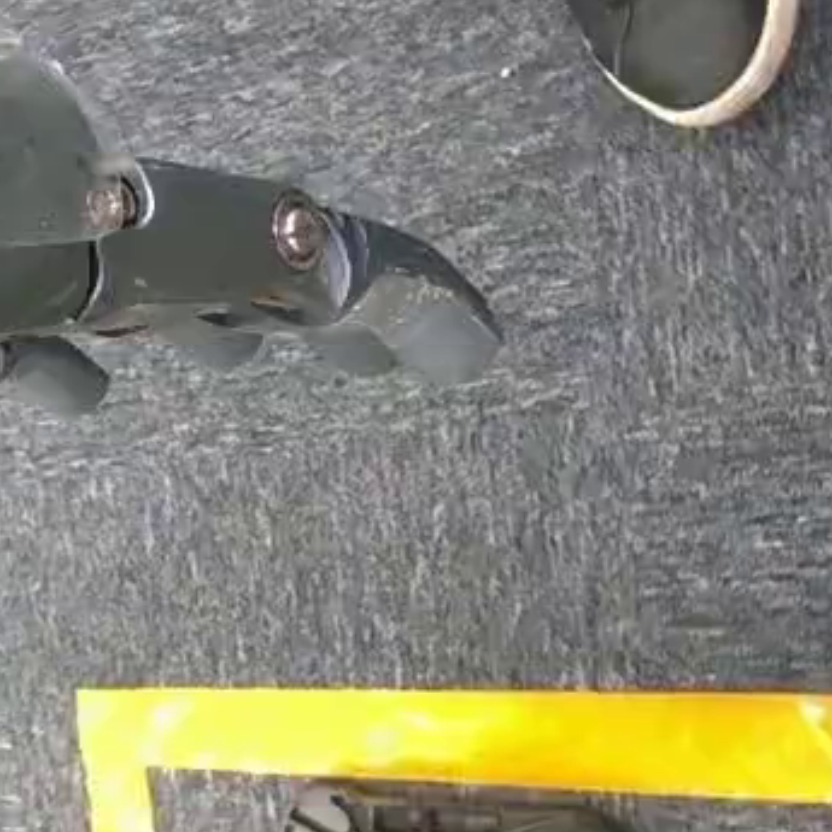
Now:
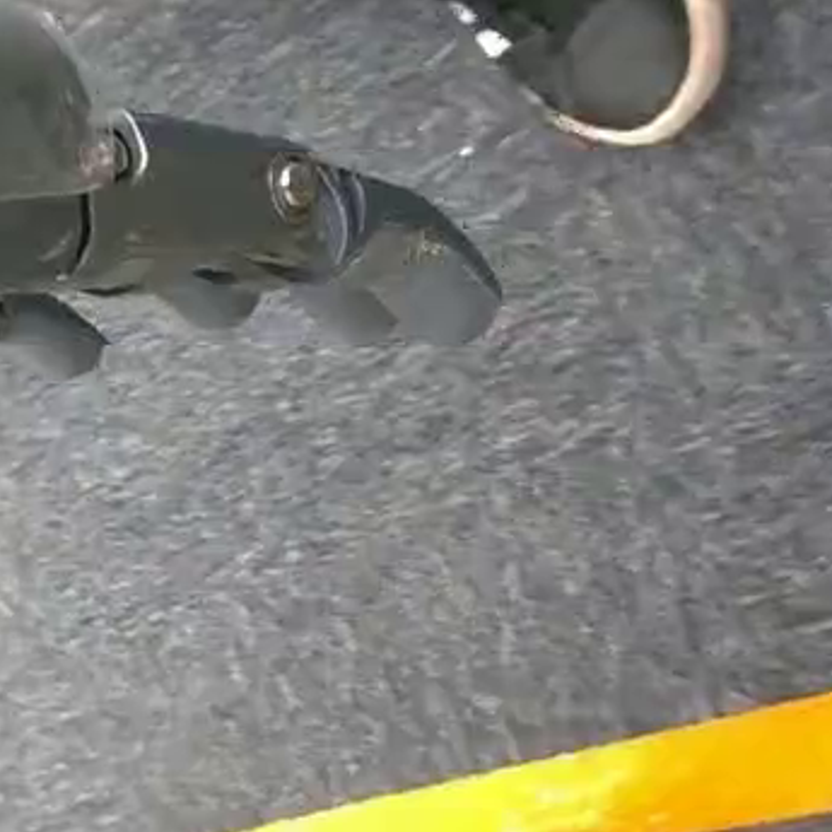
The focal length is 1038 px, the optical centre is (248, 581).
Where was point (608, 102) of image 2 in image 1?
[659, 74]
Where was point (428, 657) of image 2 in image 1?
[340, 569]
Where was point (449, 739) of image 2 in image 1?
[342, 651]
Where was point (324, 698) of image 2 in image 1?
[230, 583]
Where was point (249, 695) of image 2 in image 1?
[157, 563]
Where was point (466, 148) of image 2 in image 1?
[507, 69]
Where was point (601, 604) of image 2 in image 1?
[516, 561]
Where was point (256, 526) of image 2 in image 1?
[199, 401]
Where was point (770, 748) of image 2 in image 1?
[631, 729]
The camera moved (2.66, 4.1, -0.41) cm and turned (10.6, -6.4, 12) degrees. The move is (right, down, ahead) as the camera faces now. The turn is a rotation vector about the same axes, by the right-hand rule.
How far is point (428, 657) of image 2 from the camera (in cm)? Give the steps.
In image 1: (340, 569)
Lens distortion: small
Without the rotation = (340, 569) rotated by (-10.6, 6.4, -12) degrees = (476, 731)
Disparity in y = 731 - 657 = 74 px
Pixels from centre = 731 - 581 = 150 px
Depth = (focal length × move down - pixels from centre × move ahead) / disparity = (1038 × 4.1 - 150 × (-0.41)) / 74 = (4255.8 - (-61.5)) / 74 = 4317.3 / 74 = 58.3 cm
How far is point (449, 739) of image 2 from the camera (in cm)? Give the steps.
In image 1: (342, 651)
Lens distortion: small
Without the rotation = (342, 651) rotated by (-10.6, 6.4, -12) degrees = (498, 815)
Disparity in y = 815 - 739 = 76 px
Pixels from centre = 815 - 581 = 234 px
Depth = (focal length × move down - pixels from centre × move ahead) / disparity = (1038 × 4.1 - 234 × (-0.41)) / 76 = (4255.8 - (-95.94)) / 76 = 4351.74 / 76 = 57.3 cm
